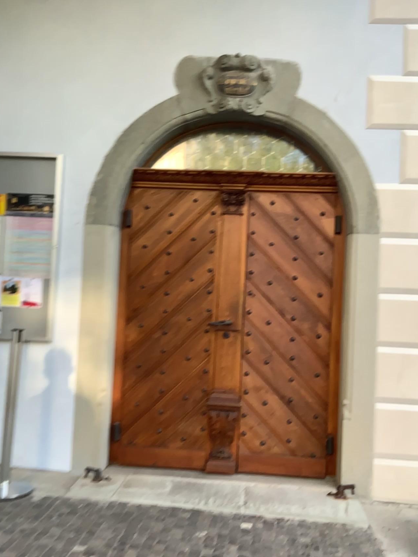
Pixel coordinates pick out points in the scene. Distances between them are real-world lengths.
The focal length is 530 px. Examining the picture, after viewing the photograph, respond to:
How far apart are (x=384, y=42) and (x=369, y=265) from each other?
1.60 meters

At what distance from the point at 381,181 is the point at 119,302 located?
2.05 meters

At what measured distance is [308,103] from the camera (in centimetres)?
372

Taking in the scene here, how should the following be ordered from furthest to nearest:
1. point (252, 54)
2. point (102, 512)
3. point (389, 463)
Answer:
point (252, 54) → point (389, 463) → point (102, 512)

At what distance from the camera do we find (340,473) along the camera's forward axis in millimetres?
3536

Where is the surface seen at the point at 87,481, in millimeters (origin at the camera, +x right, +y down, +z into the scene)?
(-843, 1410, 3657)

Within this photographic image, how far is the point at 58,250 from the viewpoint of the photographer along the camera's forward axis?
375cm

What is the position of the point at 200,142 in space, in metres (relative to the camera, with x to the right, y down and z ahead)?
(-0.06, -1.02, 3.97)

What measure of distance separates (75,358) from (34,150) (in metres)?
1.52

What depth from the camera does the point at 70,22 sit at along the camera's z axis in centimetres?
390

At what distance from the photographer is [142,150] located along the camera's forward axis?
3791mm

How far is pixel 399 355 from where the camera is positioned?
139 inches

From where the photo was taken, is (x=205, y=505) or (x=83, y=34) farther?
(x=83, y=34)

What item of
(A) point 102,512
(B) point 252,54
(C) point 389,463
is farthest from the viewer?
(B) point 252,54

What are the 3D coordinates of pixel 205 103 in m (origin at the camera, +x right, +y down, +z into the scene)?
(-0.02, -1.24, 3.76)

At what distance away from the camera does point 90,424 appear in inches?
148

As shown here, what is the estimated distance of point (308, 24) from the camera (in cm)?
378

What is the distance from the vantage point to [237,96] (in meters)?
3.75

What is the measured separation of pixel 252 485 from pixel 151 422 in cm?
84

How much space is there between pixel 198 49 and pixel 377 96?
4.33ft

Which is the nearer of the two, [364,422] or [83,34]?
[364,422]

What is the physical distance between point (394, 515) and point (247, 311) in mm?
1667
